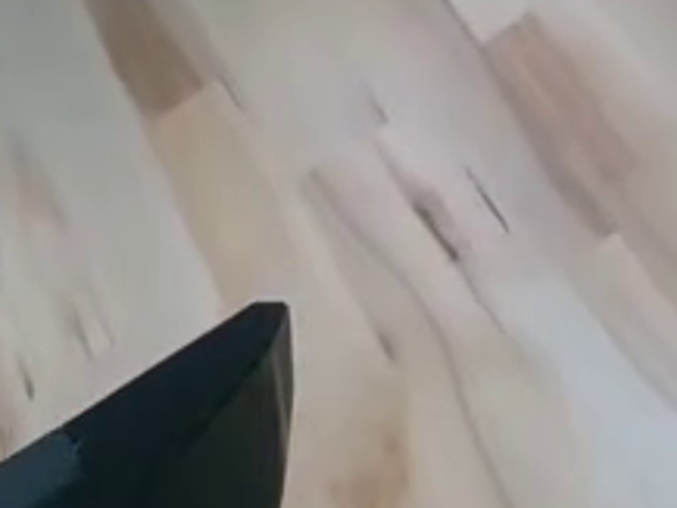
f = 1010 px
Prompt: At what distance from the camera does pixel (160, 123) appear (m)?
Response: 0.416

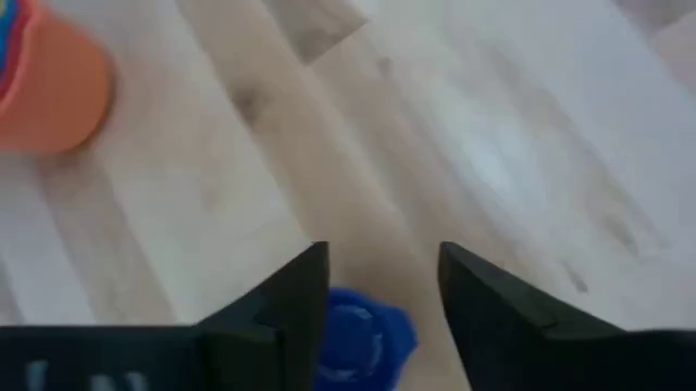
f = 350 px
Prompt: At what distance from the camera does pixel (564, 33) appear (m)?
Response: 0.160

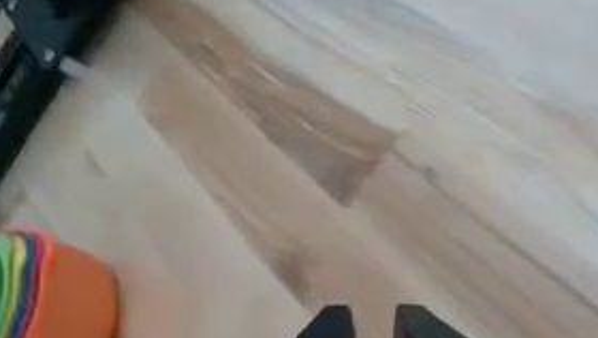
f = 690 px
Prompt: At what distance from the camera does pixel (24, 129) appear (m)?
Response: 0.513

